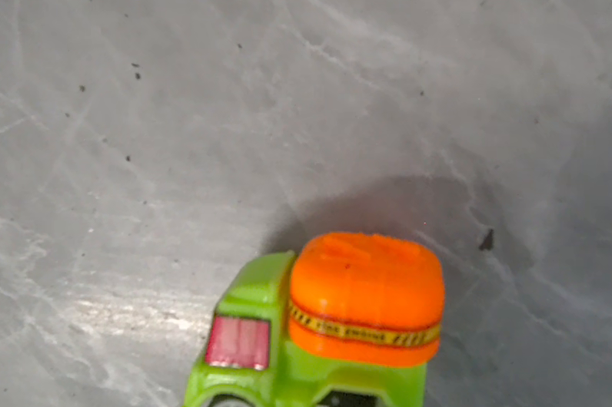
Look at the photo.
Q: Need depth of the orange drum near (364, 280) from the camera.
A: 9.8 centimeters
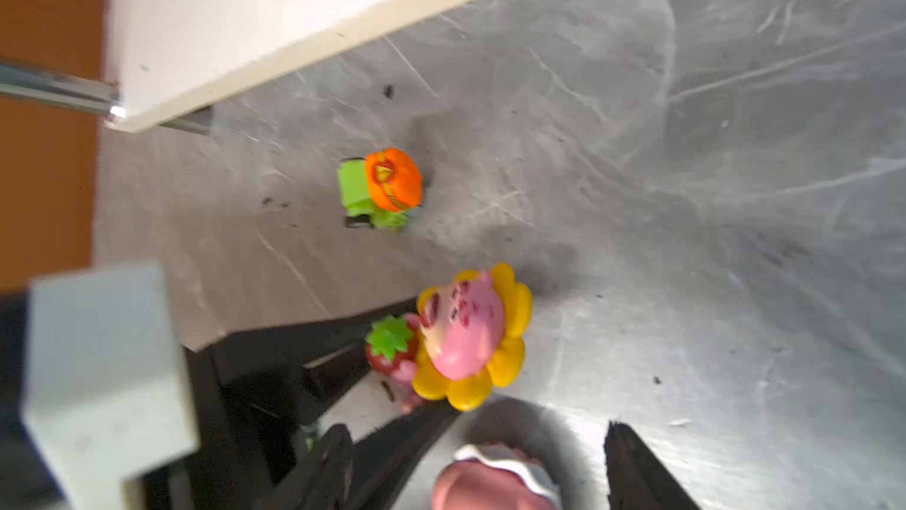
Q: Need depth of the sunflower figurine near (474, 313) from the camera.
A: 14.3 centimeters
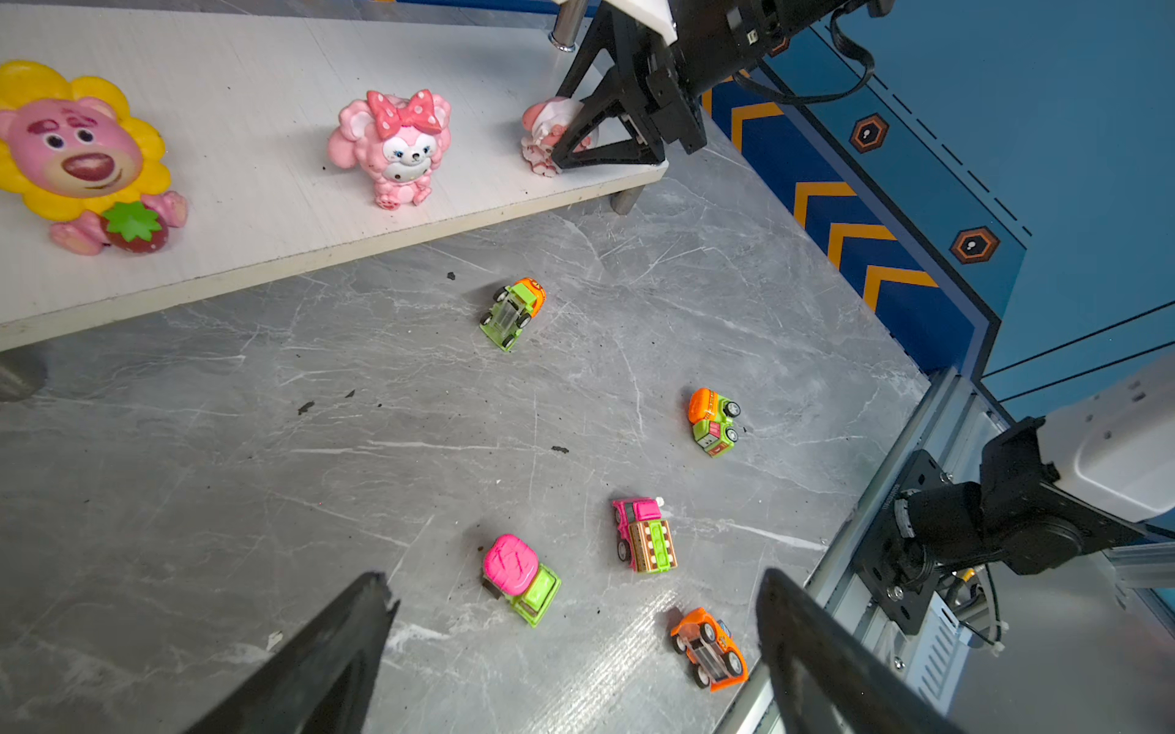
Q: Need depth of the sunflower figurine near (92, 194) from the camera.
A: 17.6 centimeters
